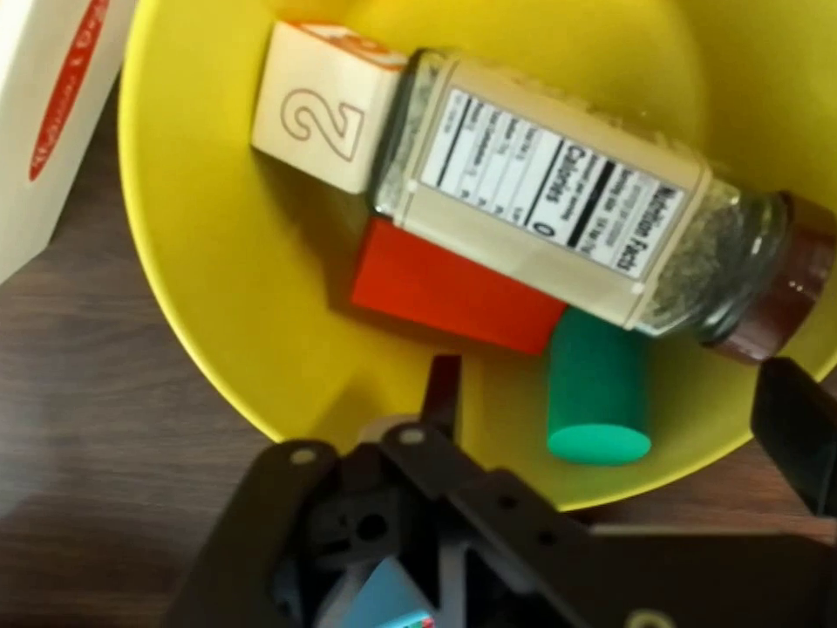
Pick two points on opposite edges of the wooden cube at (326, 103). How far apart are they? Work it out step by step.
Actual size ≈ 3.1 cm
Edges: (262, 83), (384, 122)
Size in pixels = √((384 - 262)² + (122 - 83)²) = 128 px
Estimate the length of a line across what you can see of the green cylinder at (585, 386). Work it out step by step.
Actual size ≈ 2.9 cm
Edges: (547, 386), (648, 386)
Size in pixels = 648 - 547 = 101 px
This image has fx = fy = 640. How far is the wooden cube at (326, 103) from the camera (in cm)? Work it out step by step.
Depth = focal length × actual size / size in pixels = 640 × 3.1 / 128 = 15.5 cm
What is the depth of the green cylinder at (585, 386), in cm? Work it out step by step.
Depth = focal length × actual size / size in pixels = 640 × 2.9 / 101 = 18.4 cm
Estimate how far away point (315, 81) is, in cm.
14.9
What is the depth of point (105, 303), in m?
0.208
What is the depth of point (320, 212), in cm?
19.0
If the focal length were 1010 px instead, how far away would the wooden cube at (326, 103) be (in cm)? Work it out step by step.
Depth = focal length × actual size / size in pixels = 1010 × 3.1 / 128 = 24.5 cm
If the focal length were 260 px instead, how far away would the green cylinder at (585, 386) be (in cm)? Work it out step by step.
Depth = focal length × actual size / size in pixels = 260 × 2.9 / 101 = 7.5 cm
